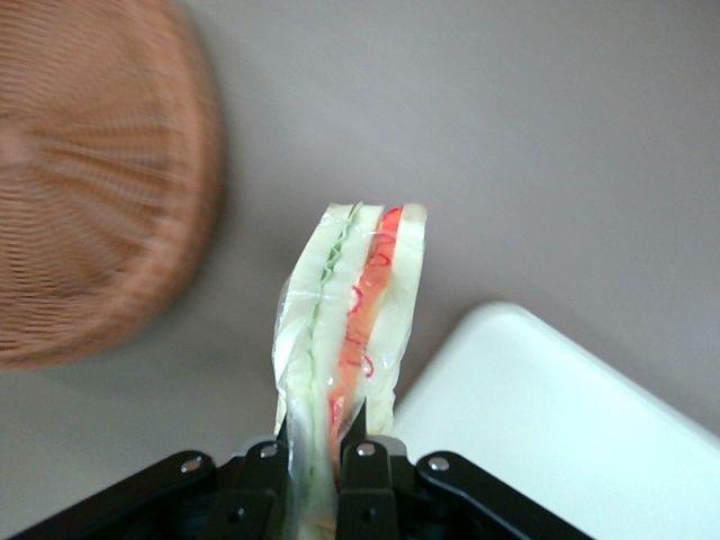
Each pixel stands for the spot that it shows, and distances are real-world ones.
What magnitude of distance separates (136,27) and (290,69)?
9.3 centimetres

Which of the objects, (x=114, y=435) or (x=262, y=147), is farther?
(x=114, y=435)

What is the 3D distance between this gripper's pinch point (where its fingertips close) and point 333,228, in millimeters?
71

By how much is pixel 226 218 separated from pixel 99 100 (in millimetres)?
110

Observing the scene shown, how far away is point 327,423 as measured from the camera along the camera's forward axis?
12.8cm

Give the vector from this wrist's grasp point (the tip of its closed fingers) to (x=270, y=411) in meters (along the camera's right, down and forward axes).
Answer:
(-0.062, 0.057, 0.188)

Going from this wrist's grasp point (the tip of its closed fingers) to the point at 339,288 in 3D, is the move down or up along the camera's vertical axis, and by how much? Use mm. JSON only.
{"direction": "up", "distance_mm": 48}

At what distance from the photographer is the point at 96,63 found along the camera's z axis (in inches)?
11.13

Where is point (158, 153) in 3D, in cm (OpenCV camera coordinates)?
(-13.7, -8.2, 29.0)

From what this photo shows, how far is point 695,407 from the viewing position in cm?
34.5

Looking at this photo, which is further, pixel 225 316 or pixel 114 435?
pixel 114 435

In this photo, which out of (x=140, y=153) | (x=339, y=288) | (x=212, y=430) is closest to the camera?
(x=339, y=288)

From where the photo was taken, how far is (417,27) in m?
0.29

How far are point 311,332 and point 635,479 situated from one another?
1.173 feet

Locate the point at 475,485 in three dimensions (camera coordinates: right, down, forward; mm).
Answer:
(26, 49, 101)

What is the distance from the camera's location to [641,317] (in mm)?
330

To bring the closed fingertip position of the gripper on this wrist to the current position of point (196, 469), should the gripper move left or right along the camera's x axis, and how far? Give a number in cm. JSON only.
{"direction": "left", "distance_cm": 2.9}

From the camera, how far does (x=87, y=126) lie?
291 mm

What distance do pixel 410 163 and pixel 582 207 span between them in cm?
12.8

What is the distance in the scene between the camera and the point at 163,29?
24.0cm

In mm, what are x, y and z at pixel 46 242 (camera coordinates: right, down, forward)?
(-225, -24, 308)

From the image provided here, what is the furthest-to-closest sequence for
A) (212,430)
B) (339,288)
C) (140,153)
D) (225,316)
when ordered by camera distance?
1. (212,430)
2. (225,316)
3. (140,153)
4. (339,288)

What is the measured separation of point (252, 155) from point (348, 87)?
0.08 m

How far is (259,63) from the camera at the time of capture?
0.29m

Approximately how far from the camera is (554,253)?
0.32 metres

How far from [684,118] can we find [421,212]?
9.71 inches

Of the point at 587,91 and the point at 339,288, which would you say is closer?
the point at 339,288
